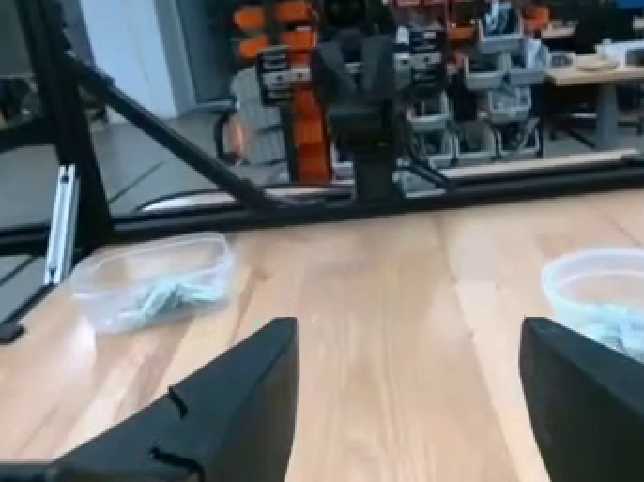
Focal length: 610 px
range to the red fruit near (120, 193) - Not in the image
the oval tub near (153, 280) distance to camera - 54.2 centimetres
